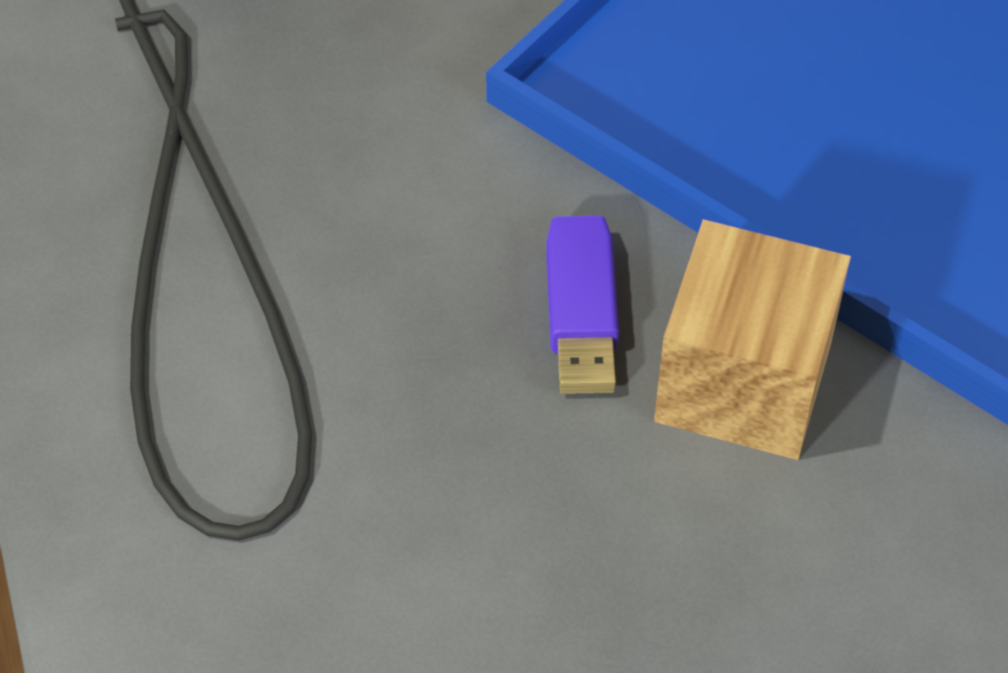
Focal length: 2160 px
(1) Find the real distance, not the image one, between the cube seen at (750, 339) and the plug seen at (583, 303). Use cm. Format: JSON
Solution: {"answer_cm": 4.8}
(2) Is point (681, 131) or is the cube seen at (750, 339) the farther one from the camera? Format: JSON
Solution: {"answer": "point (681, 131)"}
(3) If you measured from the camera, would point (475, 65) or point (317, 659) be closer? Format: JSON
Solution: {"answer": "point (317, 659)"}
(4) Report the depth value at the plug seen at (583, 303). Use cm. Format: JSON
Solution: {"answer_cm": 47.8}
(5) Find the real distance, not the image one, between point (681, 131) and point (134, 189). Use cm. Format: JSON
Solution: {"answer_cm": 13.0}
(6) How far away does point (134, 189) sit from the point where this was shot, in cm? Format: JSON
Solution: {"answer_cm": 50.8}
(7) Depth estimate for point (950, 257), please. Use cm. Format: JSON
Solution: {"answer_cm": 49.3}
